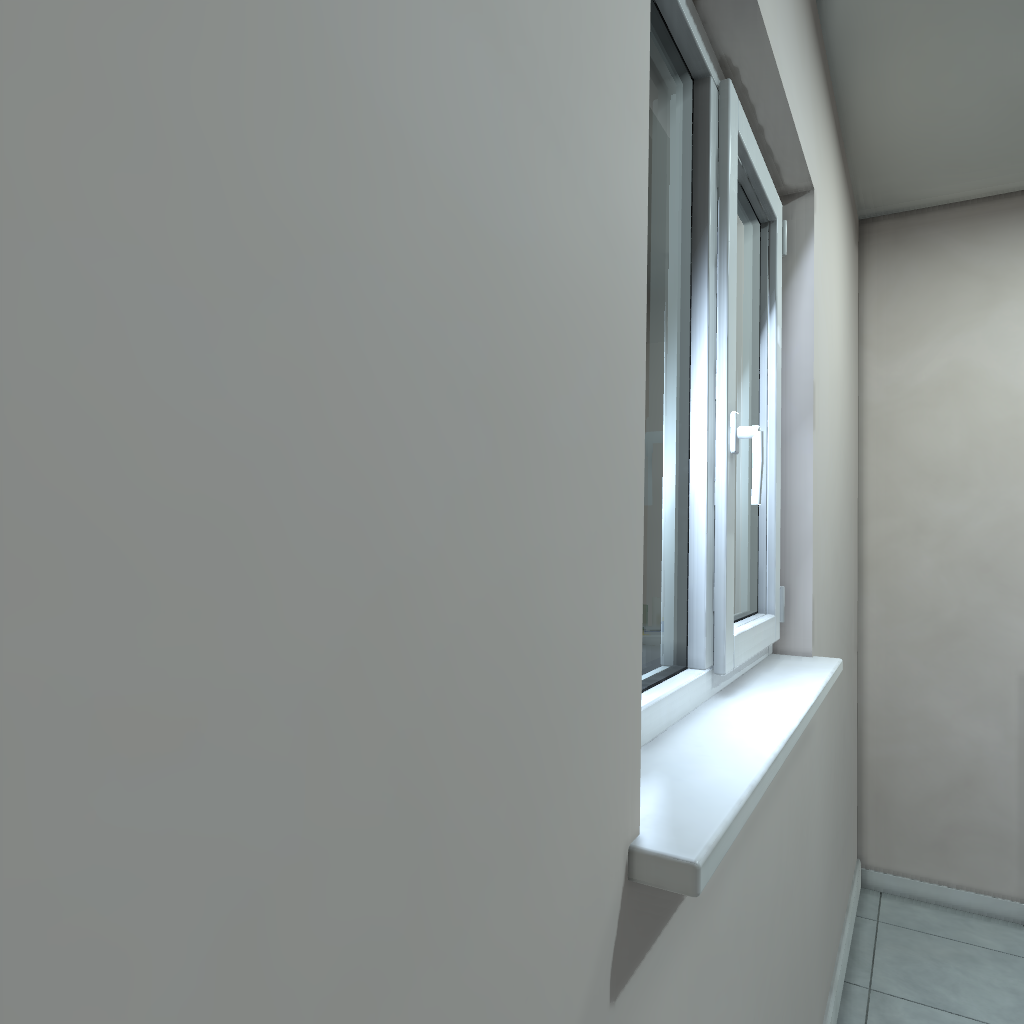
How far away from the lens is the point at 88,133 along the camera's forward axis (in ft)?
0.70

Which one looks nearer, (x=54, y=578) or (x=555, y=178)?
(x=54, y=578)

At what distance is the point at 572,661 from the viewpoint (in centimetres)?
50.8

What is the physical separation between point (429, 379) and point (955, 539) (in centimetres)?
279.2

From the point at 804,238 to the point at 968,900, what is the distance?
7.774 ft

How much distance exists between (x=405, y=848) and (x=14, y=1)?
0.34 meters

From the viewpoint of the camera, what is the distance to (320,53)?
0.29 m

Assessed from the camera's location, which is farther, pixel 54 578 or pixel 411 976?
pixel 411 976

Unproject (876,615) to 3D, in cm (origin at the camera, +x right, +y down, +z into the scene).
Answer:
(137.7, 39.1, 272.6)

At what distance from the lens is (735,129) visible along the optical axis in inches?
48.61

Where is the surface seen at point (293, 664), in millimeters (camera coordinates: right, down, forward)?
(-86, 60, 282)

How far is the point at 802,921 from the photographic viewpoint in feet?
4.87

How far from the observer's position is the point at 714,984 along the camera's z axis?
85.5 cm

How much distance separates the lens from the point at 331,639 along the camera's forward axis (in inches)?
11.83

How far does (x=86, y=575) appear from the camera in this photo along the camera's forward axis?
0.21 m

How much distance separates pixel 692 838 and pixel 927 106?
230.4 centimetres

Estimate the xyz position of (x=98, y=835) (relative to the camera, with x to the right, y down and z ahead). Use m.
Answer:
(-0.123, 0.097, 0.215)

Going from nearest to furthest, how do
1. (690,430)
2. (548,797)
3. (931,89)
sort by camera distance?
1. (548,797)
2. (690,430)
3. (931,89)

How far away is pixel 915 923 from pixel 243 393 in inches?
118.50

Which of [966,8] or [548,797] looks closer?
[548,797]

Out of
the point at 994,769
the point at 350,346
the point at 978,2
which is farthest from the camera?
the point at 994,769

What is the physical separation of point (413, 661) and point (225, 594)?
0.383 feet

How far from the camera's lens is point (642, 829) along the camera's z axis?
639 mm
